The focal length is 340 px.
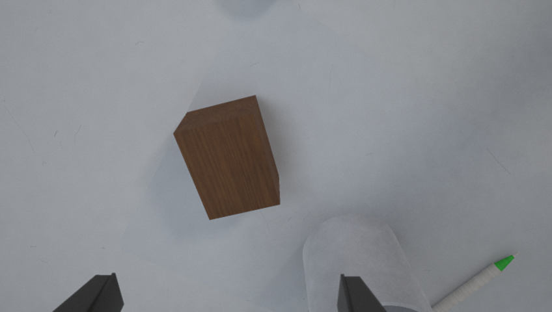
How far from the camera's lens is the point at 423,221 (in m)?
0.282

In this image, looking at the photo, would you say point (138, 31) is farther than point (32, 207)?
No

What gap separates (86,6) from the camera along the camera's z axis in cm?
20.7

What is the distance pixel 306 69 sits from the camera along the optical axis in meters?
0.225

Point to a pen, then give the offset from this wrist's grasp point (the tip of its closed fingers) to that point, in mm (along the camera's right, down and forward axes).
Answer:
(473, 285), offset (193, 62, 170)

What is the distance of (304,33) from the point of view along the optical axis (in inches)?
8.48

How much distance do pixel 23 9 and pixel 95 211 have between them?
0.487 ft

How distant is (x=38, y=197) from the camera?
267 mm

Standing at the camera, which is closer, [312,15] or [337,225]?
[312,15]

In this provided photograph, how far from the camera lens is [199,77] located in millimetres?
227

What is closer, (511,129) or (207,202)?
(207,202)

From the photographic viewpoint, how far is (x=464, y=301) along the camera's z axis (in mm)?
324

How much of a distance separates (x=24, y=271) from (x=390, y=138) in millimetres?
327

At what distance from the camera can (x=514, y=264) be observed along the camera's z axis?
304mm

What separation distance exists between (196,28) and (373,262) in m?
0.189

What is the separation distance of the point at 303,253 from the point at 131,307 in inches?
6.83

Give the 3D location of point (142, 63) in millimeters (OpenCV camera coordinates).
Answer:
(-87, -60, 222)

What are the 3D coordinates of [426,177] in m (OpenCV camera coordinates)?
(0.115, 0.016, 0.263)

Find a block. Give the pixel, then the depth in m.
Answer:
(230,157), 0.210 m
